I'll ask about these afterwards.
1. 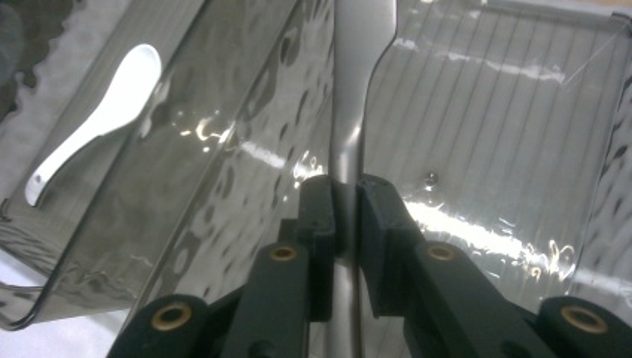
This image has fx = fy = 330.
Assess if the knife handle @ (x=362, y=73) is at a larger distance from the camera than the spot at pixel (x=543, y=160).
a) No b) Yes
a

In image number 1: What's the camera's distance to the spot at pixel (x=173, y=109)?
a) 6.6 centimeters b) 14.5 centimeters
b

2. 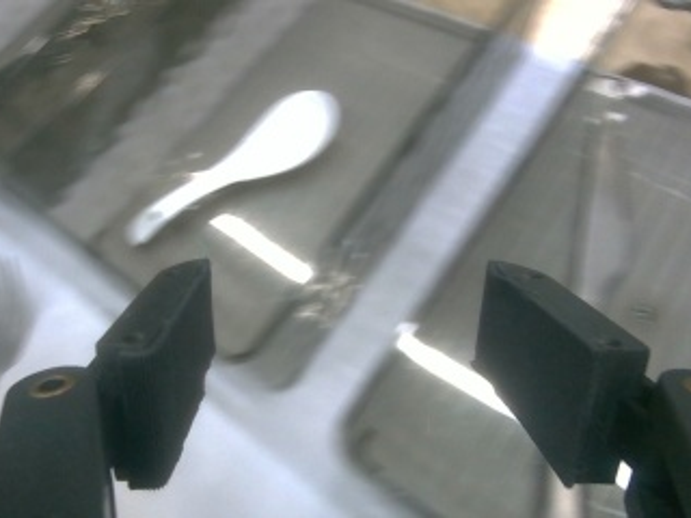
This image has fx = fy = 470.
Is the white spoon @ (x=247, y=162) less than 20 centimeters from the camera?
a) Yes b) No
b

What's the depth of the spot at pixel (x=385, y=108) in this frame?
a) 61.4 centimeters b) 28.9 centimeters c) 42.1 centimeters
b

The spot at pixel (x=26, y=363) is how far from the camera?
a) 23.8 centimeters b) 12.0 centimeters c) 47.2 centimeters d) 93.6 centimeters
a

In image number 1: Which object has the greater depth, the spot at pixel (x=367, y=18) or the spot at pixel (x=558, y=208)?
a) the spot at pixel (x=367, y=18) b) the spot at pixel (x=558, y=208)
b

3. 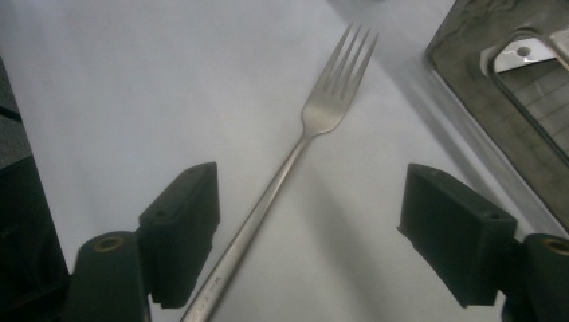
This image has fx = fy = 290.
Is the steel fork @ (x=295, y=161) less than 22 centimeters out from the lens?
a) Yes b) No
a

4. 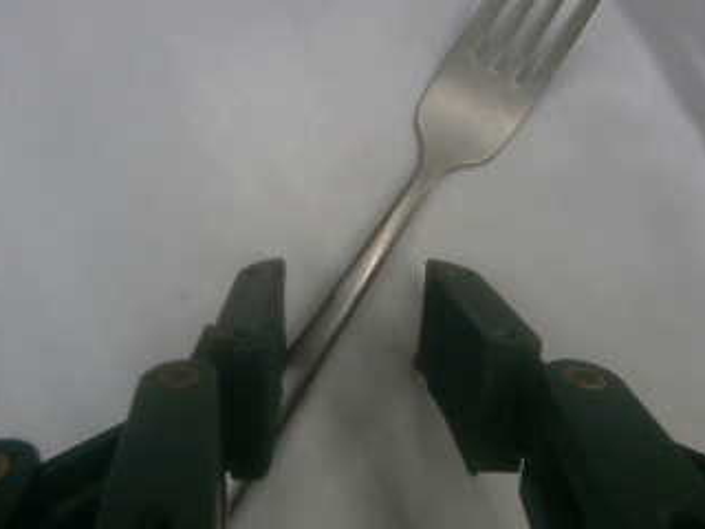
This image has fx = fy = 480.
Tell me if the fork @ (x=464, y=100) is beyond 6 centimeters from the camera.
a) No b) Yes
b

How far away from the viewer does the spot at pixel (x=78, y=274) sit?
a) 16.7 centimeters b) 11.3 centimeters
b

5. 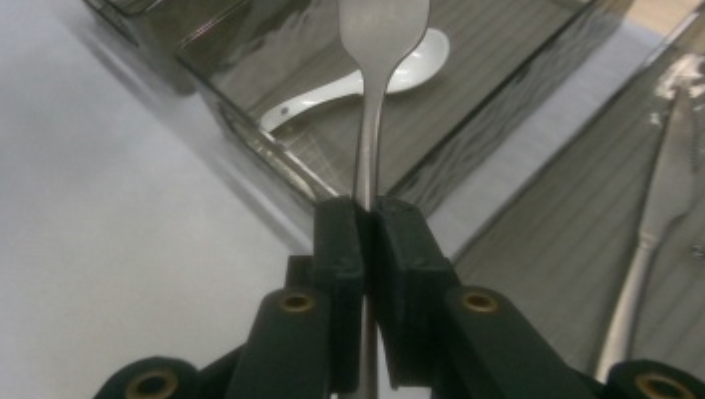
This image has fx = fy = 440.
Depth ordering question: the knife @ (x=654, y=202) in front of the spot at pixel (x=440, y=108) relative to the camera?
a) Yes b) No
a

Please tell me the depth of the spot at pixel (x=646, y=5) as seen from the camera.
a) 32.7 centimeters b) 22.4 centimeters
a

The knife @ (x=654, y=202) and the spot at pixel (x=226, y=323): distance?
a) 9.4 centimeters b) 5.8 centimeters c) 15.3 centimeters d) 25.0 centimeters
d

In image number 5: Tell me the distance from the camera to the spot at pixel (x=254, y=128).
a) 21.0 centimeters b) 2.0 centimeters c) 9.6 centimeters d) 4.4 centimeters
a

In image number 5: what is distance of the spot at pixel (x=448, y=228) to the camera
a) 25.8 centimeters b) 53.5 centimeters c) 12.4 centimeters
a

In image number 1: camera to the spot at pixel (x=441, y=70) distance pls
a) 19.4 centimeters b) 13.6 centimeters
a

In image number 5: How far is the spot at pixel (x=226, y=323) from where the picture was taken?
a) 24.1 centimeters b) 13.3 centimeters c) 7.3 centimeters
a

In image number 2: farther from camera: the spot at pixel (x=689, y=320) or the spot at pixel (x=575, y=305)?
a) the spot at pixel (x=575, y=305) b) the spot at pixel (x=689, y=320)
b

